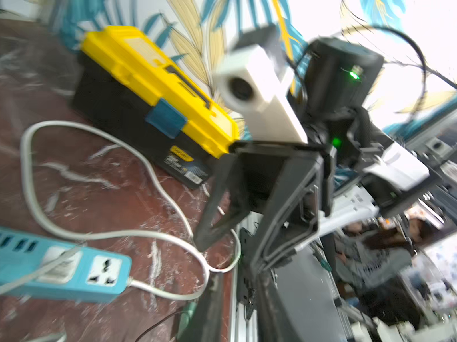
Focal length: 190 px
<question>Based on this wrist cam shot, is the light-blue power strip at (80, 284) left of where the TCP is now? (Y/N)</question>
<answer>Y.</answer>
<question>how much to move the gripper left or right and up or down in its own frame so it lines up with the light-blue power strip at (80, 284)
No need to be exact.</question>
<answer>Left 19 centimetres; down 13 centimetres.</answer>
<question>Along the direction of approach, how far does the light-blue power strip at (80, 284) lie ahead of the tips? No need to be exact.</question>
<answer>9 centimetres.</answer>
